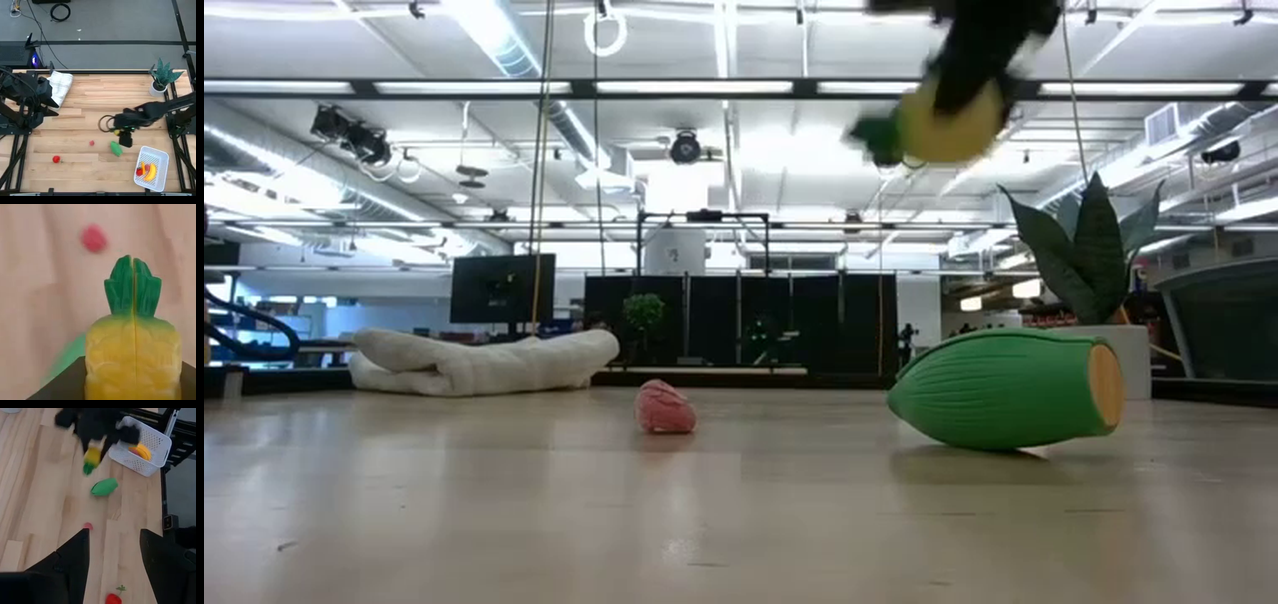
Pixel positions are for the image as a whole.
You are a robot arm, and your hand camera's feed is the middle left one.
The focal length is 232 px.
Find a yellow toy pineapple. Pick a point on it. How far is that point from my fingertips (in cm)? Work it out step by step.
Where the fingertips would meet: at (129, 363), depth ≈ 10.9 cm
Yellow toy pineapple: at (132, 384), depth ≈ 8.4 cm
Forward = object depth − fingertip depth = 8.4 − 10.9 = -2.5 cm
Right of the fingertips ≈ -0.1 cm
Down from the fingertips ≈ 0.3 cm
Distance = √(forward² + right² + down²) = √((-2.5)² + (-0.1)² + 0.3²) = 2.5 cm
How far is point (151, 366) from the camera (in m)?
0.084
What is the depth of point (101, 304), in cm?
27.0
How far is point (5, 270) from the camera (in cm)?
29.8
